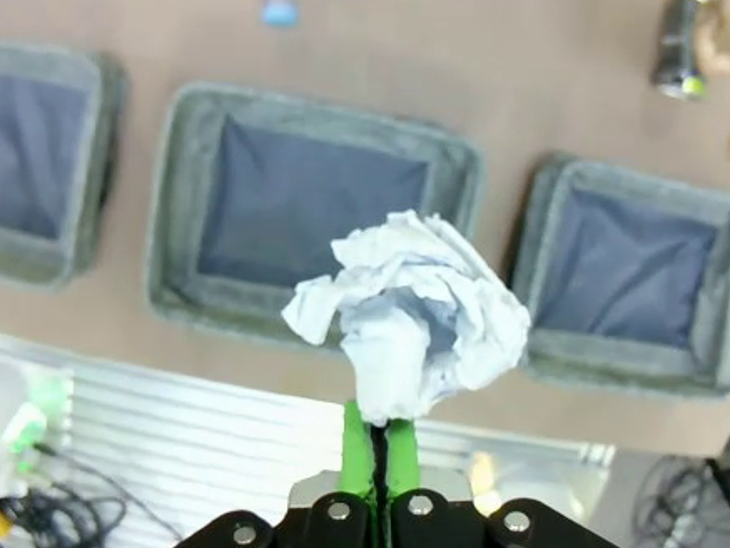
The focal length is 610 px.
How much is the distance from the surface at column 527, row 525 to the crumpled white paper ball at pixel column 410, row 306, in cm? about 5.9 centimetres
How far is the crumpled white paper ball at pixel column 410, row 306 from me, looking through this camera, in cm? about 14.2 centimetres
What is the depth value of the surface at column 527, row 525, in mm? about 99 millimetres
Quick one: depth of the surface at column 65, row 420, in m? about 0.785 metres
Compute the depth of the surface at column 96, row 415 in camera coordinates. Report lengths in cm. about 79.0 centimetres
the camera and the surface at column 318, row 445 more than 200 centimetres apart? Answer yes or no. no
